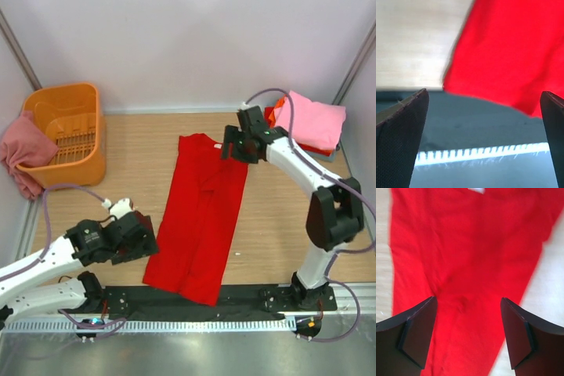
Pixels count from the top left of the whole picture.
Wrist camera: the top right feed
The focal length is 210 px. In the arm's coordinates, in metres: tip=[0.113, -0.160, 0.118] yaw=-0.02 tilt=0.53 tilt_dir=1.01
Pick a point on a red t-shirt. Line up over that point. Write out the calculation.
Red t-shirt: pixel (553, 28)
Spot straight below the gripper: (459, 49)
Offset right in the picture ~ 0.124 m
Offset up in the picture ~ 0.017 m
Picture right, in the arm's axes = (cos(yaw), sin(yaw)) = (cos(-0.02), sin(-0.02)) = (1.000, -0.020)
Picture up, in the arm's axes = (-sin(yaw), cos(yaw)) = (0.020, 1.000)
Move = offset right * picture right + offset up * picture up = 0.124 * (1.000, -0.020) + 0.017 * (0.020, 1.000) = (0.124, 0.015) m
New position = tip + move = (0.113, -0.160) + (0.124, 0.015) = (0.237, -0.145) m
Length of the move = sqrt(0.124**2 + 0.015**2) = 0.125 m
Lined up to begin with (within 0.02 m)? 0.125 >= 0.02, so no
